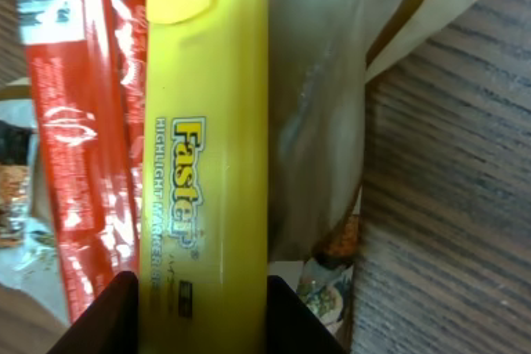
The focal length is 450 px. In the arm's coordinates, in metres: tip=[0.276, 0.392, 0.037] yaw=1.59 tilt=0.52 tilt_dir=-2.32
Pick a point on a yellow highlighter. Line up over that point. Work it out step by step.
Yellow highlighter: at (203, 216)
Where the gripper would land: (203, 296)
Offset right in the picture ≈ 0.006 m
Offset up in the picture ≈ 0.022 m
Picture right, in the arm's axes = (cos(yaw), sin(yaw)) = (cos(1.59), sin(1.59)) = (-0.019, 1.000)
Picture up, in the arm's axes = (-sin(yaw), cos(yaw)) = (-1.000, -0.019)
Move = offset right × picture right + offset up × picture up = 0.006 × (-0.019, 1.000) + 0.022 × (-1.000, -0.019) = (-0.022, 0.006) m
New position = tip + move = (0.276, 0.392) + (-0.022, 0.006) = (0.254, 0.398) m
Distance to move = √((-0.022)² + 0.006²) = 0.023 m
Lined up before moving (within 0.02 m)? 0.023 ≥ 0.02, so no
